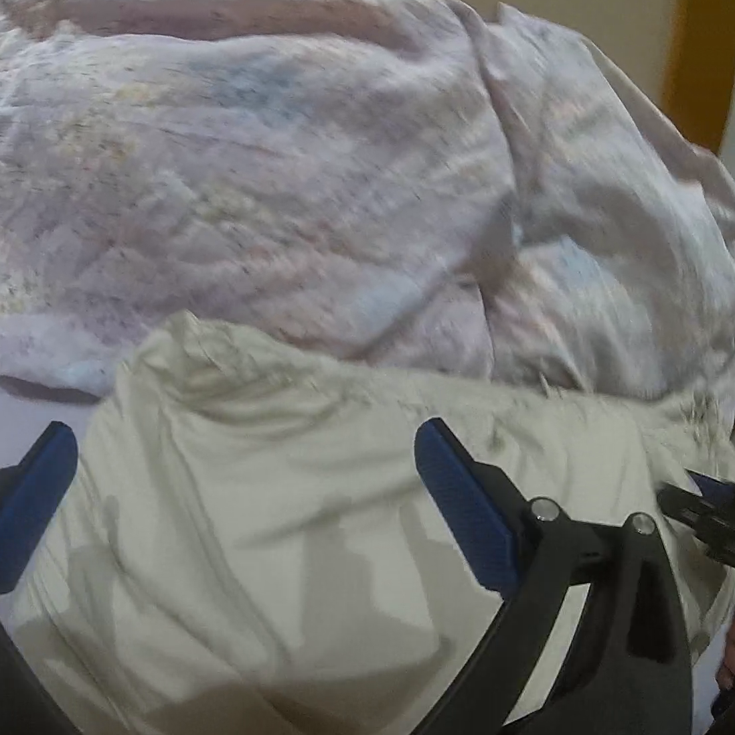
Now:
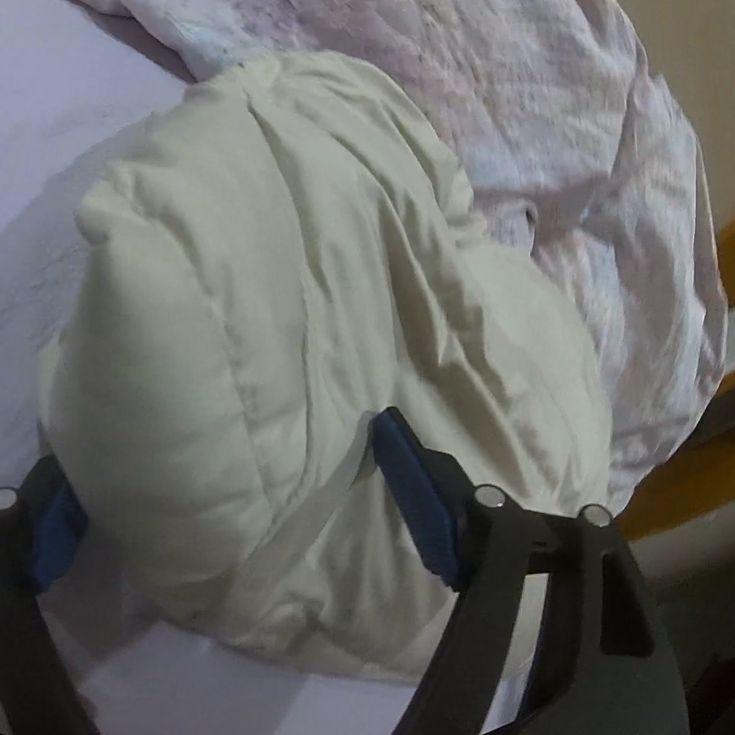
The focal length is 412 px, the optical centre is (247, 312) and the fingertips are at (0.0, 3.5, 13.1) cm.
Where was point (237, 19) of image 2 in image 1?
[93, 338]
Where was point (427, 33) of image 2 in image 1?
[235, 242]
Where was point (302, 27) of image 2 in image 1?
[142, 313]
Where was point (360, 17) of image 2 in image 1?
[173, 276]
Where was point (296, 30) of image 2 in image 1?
[140, 318]
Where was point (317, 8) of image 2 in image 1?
[140, 289]
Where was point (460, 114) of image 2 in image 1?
[318, 286]
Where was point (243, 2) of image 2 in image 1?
[87, 321]
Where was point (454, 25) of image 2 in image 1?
[254, 210]
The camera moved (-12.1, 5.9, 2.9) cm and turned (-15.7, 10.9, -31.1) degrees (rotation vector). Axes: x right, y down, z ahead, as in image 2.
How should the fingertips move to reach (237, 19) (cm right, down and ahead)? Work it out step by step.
Match in image 1: (93, 338)
Lens distortion: noticeable, but triangulation still works here
Corrected for the turn = (93, 338) rotated by (15.7, -10.9, 31.1) degrees = (31, 106)
Disparity in x = 31 - 237 = -206 px
Pixels from centre = 31 - 247 = -216 px
Depth = (focal length * move right - pixels from centre * move ahead) / disparity = (412 * (-12.1) - (-216) * 2.9) / (-206) = (-4985.2 - (-626.4)) / (-206) = -4358.8 / (-206) = 21.2 cm
Right of the camera ≈ -0.6 cm
Down from the camera ≈ -18.5 cm
Offset = (right, down, depth) - fingertips = (-0.6, -18.5, 21.2) - (0.0, 3.5, 13.1) = (-0.6, -22.0, 8.1) cm
Would the fingertips close on that exact spot? no
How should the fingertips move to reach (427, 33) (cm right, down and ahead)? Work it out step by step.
Match in image 1: (235, 242)
Lens distortion: too large to triangulate
Estimated depth ≈ 19.5 cm
Right of the camera ≈ 11.2 cm
Down from the camera ≈ -17.3 cm
Offset = (right, down, depth) - fingertips = (11.2, -17.3, 19.5) - (0.0, 3.5, 13.1) = (11.2, -20.8, 6.4) cm
Would the fingertips close on that exact spot? no
